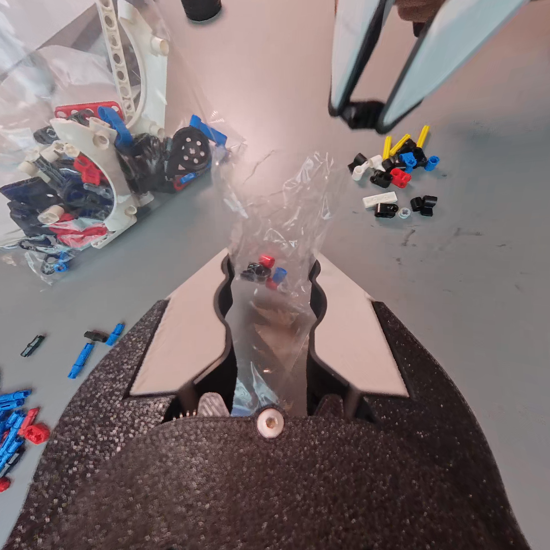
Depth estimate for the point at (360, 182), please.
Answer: 18.6 centimetres
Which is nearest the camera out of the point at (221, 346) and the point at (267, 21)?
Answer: the point at (221, 346)
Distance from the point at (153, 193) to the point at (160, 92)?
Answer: 7.3 centimetres
